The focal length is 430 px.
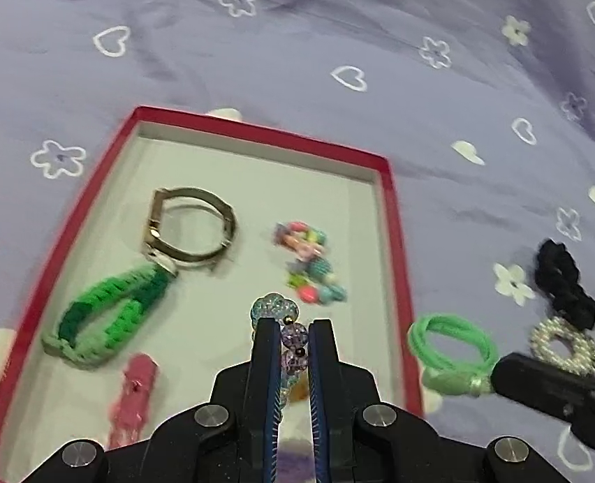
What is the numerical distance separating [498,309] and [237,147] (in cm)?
24.5

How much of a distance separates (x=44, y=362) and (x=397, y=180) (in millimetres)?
307

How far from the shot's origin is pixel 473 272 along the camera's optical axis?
0.326 metres

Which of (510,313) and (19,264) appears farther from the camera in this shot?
(510,313)

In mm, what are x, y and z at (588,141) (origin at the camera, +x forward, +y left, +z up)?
(532, -441, 146)

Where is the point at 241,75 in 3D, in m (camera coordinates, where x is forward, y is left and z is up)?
(0.382, 0.052, 0.156)

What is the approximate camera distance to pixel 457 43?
48.2 cm

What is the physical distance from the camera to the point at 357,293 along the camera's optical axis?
0.944 ft

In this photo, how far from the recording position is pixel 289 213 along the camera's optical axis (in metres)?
0.319

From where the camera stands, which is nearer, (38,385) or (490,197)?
(38,385)

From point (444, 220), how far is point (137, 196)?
0.812 feet

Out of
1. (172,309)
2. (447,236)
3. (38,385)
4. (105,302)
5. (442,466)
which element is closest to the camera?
(442,466)

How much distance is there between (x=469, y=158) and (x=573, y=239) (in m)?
0.148

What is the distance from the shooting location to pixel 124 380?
20.9cm

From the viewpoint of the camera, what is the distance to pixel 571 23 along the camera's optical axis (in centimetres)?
46.1

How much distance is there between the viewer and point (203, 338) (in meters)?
0.240

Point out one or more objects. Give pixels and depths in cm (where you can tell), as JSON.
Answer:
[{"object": "green hair tie", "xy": [451, 350]}, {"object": "red-rimmed white tray", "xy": [399, 211]}, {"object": "pink clip", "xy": [133, 396], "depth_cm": 19.6}, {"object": "green braided band", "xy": [109, 316]}, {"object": "watch", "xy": [189, 229], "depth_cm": 28.7}]

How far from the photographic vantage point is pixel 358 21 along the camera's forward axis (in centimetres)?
44.6
